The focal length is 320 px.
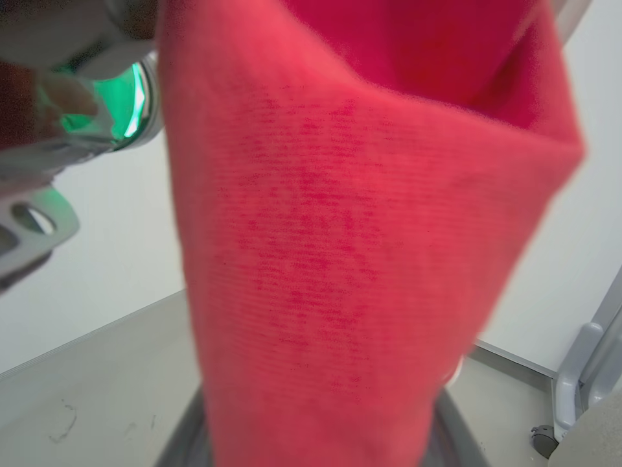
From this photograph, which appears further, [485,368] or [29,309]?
[485,368]

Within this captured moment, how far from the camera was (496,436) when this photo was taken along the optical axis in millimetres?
656

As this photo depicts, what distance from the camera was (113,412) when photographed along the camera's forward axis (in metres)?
0.617

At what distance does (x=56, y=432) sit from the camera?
565mm

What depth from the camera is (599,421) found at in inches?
16.24

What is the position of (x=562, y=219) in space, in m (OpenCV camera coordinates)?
(0.535, -0.030, 0.667)

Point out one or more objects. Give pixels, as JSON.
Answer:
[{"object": "cloth", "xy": [348, 227]}]

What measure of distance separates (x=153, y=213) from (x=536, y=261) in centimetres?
88.9

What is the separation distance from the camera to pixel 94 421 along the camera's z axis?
596mm

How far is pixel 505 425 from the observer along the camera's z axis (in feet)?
2.246

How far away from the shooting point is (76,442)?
0.555 metres

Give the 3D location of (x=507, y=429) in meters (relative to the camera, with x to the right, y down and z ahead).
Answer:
(0.428, 0.426, 0.676)

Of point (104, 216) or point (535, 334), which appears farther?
point (535, 334)

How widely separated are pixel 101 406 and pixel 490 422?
2.701ft

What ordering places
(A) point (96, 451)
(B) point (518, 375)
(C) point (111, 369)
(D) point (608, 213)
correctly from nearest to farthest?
1. (A) point (96, 451)
2. (D) point (608, 213)
3. (C) point (111, 369)
4. (B) point (518, 375)

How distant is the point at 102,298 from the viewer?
703 mm

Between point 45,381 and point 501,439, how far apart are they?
973mm

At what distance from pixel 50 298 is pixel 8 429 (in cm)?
24.5
